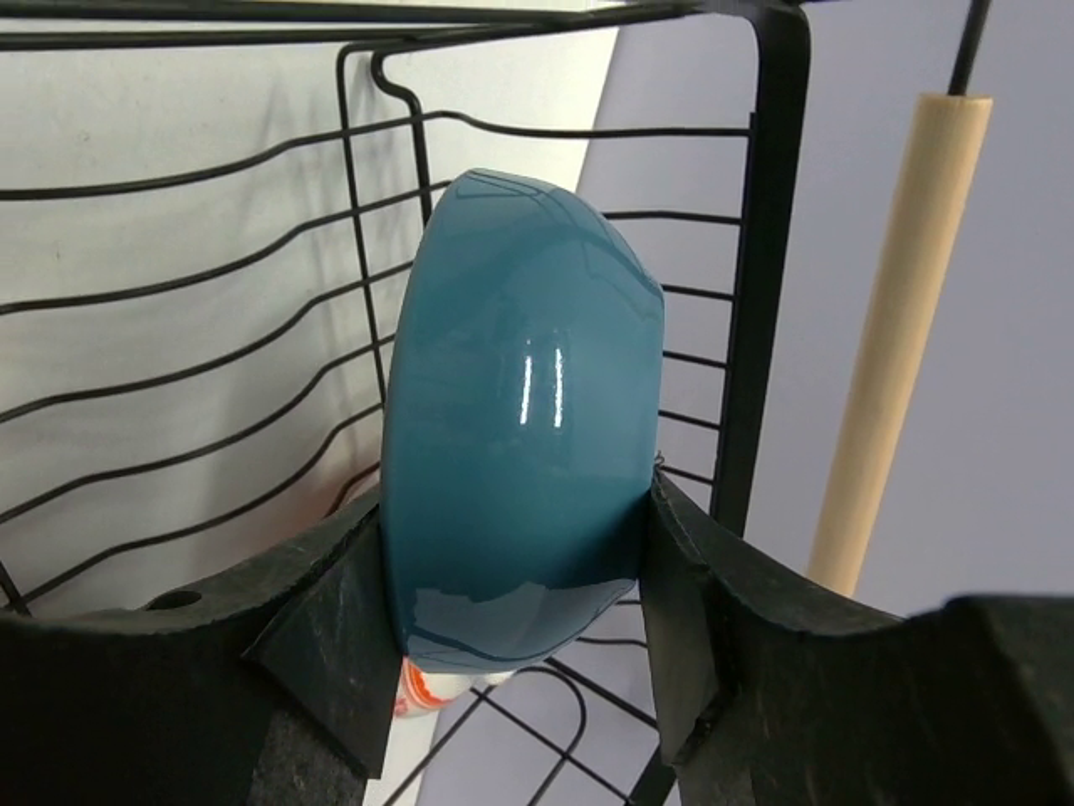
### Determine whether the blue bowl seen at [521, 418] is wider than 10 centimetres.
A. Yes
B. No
B

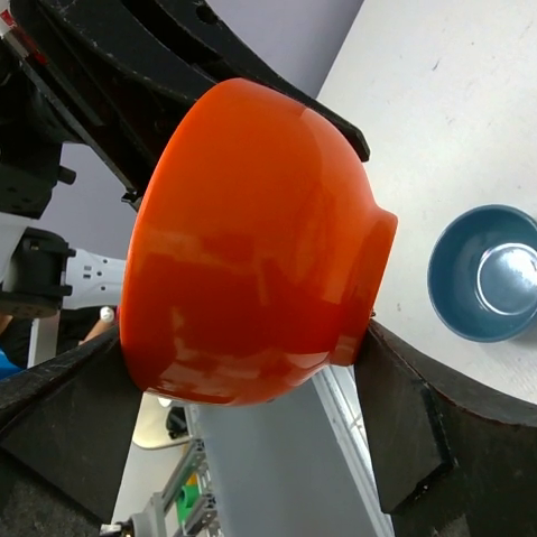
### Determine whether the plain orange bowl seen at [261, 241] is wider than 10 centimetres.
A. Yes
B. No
B

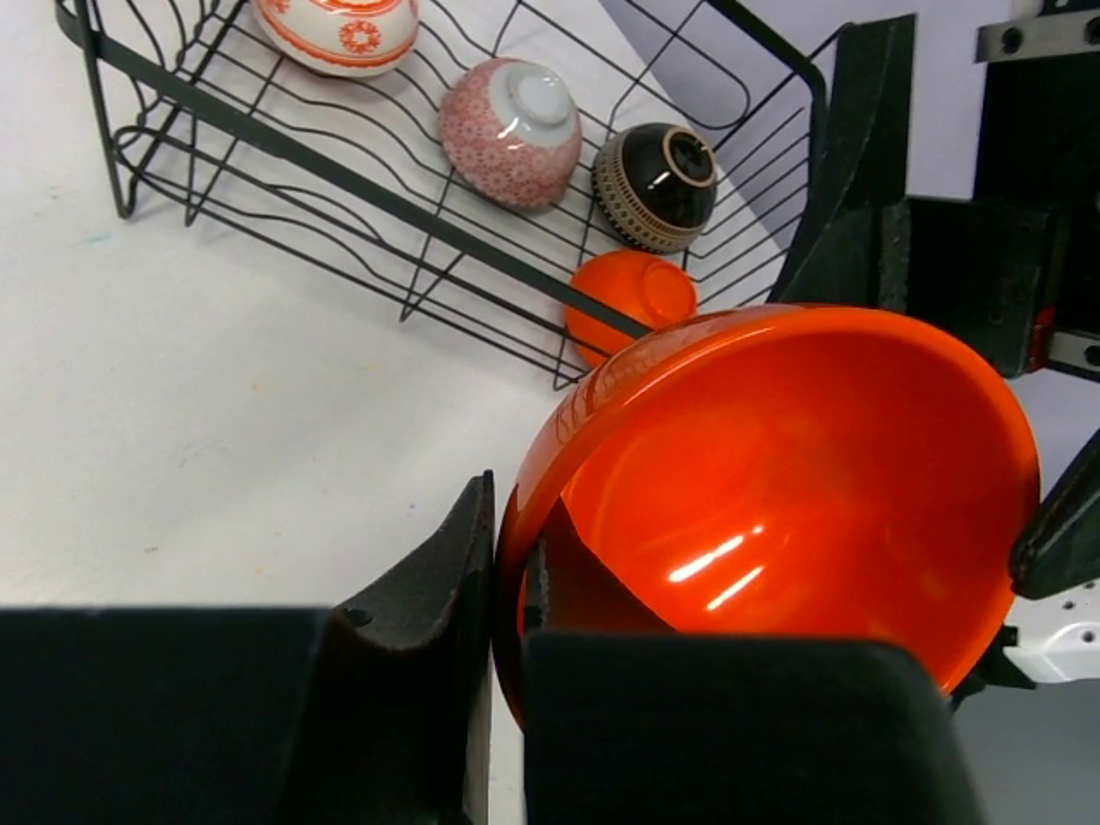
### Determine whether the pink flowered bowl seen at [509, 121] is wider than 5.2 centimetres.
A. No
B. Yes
B

